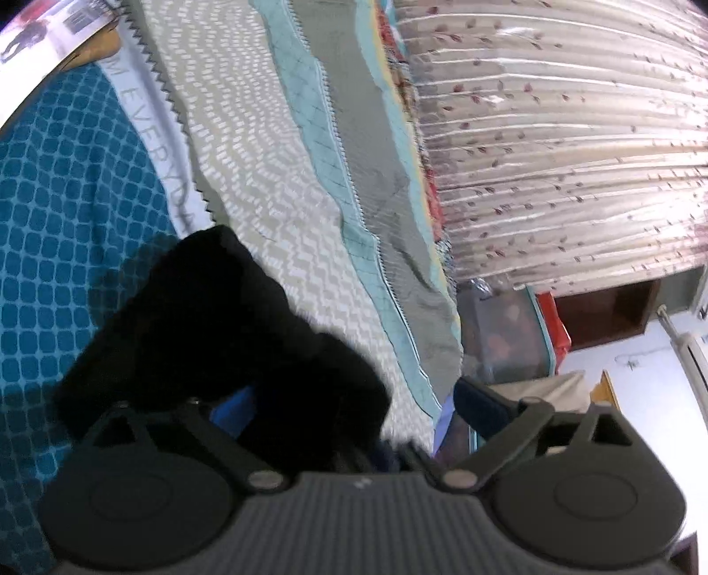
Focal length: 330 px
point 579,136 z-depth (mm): 1097
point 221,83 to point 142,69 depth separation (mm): 105
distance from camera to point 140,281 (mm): 165
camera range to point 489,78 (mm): 1013
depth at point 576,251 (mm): 1444
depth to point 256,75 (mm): 335
